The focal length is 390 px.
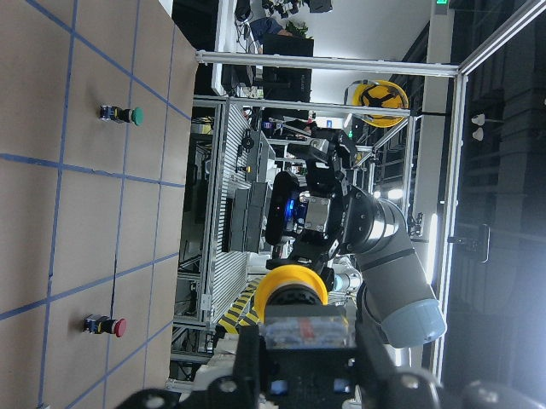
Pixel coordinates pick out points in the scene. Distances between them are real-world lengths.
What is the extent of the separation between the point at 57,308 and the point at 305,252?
615 mm

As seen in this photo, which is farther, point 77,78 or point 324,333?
point 77,78

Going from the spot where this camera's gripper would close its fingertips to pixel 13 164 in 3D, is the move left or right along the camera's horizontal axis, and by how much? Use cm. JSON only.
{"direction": "left", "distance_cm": 41.0}

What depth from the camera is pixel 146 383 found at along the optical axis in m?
1.208

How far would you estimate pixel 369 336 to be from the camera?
145mm

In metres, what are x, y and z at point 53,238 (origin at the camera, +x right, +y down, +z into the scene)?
(-0.400, 0.061, 0.705)

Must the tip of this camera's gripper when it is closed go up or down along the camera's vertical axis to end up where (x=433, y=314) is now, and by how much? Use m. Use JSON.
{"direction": "down", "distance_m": 0.071}

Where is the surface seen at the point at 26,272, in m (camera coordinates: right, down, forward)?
(-0.410, 0.112, 0.642)

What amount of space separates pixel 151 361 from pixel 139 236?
0.440 meters

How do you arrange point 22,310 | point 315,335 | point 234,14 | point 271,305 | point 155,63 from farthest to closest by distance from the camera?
1. point 234,14
2. point 155,63
3. point 22,310
4. point 271,305
5. point 315,335

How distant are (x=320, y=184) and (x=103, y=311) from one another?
770 millimetres

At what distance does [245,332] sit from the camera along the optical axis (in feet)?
0.492

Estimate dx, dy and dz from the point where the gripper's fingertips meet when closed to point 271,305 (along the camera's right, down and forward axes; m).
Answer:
(-0.014, -0.012, 0.018)

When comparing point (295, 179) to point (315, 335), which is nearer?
point (315, 335)

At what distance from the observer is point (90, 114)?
0.782 metres

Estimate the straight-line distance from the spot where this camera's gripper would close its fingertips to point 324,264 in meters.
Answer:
0.176

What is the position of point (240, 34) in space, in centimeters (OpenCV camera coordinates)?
(-18.7, -86.4, 200.9)

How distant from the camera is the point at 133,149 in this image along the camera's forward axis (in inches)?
38.77

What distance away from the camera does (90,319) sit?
2.762ft

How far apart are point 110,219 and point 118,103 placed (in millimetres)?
263

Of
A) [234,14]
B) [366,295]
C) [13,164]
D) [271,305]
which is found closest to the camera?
[271,305]

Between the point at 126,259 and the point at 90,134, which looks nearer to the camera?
the point at 90,134

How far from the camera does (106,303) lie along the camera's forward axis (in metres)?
0.915

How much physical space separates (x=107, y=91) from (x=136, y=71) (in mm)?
152

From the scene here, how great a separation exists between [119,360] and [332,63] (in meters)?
1.084

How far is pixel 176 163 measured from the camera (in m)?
1.299

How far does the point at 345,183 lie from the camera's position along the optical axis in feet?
1.069
